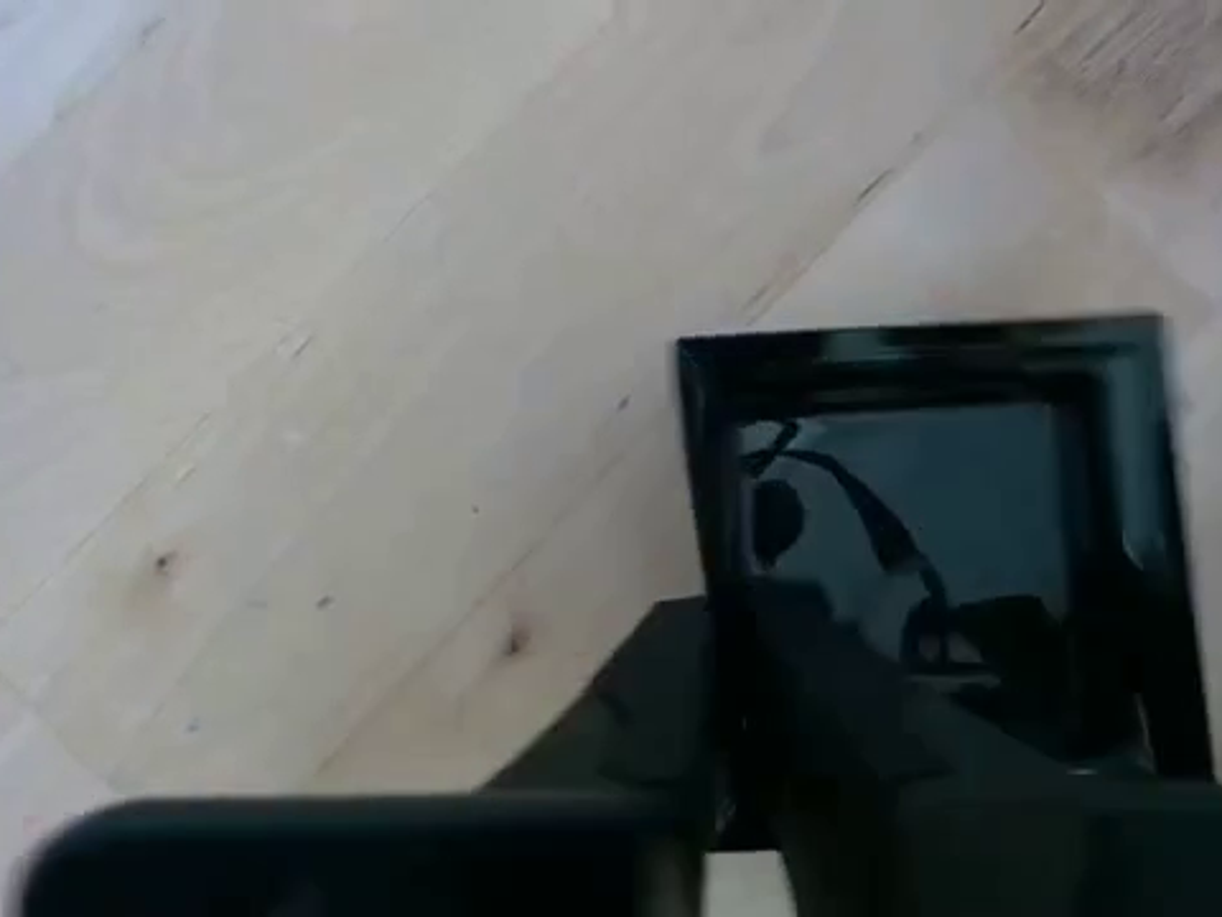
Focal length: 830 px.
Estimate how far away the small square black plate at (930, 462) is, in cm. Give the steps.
Physical span ≈ 6.1 cm
Edge pixels: (706, 570), (1182, 545)
Span in the image = √((1182 − 706)² + (570 − 545)²) = 477 px
Depth = focal length × physical span ÷ span in the image = 830 × 6.1 ÷ 477 = 10.6 cm
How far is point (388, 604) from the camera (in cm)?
11.3
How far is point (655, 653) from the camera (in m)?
0.083
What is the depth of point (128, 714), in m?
0.112
